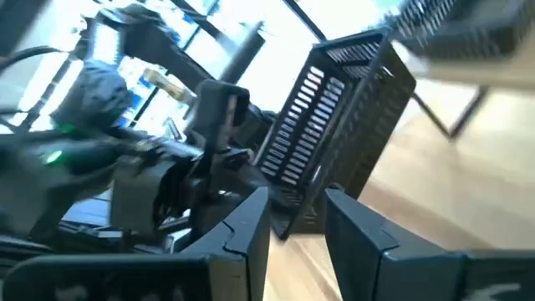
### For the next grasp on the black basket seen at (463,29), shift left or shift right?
right

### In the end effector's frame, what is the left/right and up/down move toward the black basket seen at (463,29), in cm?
right by 17.7, then up by 7.5

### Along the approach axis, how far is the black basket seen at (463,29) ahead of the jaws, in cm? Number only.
19.5

